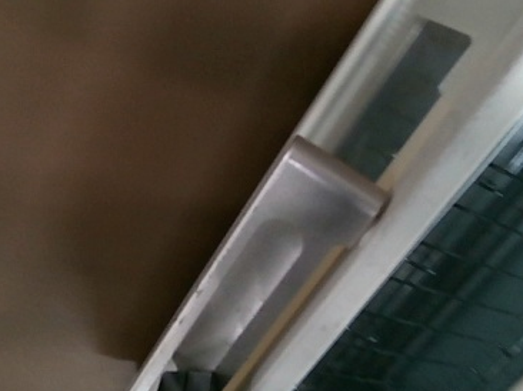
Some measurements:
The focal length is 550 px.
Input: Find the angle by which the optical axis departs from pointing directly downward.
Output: approx. 42 deg
